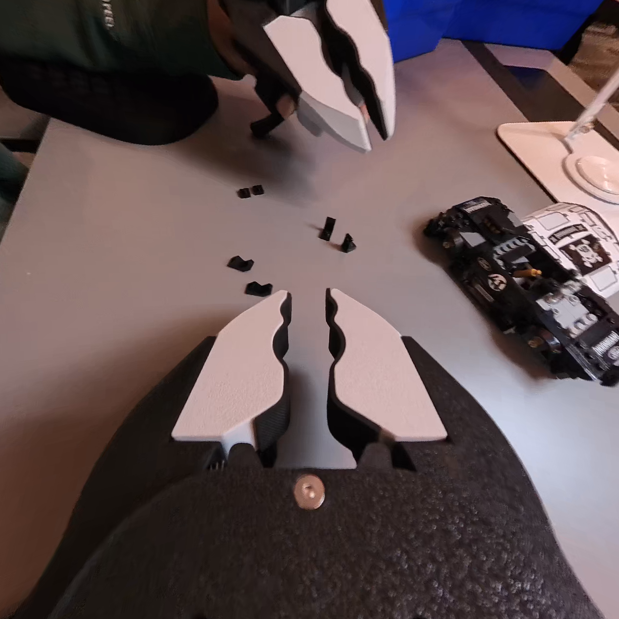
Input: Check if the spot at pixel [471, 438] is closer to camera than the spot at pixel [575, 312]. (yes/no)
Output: yes
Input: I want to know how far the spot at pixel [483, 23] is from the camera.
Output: around 43.9 cm
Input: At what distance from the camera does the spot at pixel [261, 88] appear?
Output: around 18.4 cm
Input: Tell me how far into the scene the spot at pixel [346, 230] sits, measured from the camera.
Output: around 22.5 cm
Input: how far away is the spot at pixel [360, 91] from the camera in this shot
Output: around 17.7 cm
